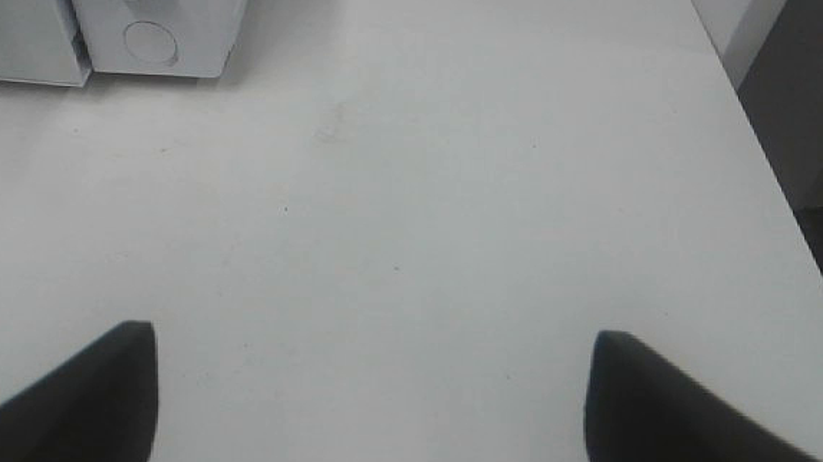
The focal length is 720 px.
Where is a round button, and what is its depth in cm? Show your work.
Pixel: (148, 40)
Edge pixels: (125, 43), (175, 43)
Apparent size = 175 - 125 = 50 px
Real size: about 3.5 cm
Depth = focal length * real size / apparent size = 720 * 3.5 / 50 = 50.4 cm
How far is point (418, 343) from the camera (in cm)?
39.5
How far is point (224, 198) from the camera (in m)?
0.462
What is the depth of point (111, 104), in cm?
52.0
